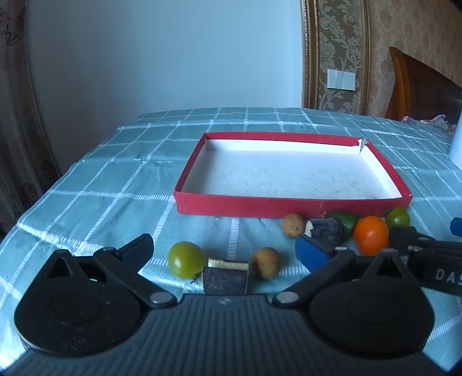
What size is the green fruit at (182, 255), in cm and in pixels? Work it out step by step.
Real size: about 3.3 cm
Endpoints: (173, 244), (197, 274)
Size in pixels = sqrt((197 - 173)^2 + (274 - 244)^2) = 38 px
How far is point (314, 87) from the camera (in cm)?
81.2
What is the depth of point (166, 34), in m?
0.69
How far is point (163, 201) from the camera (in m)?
0.29
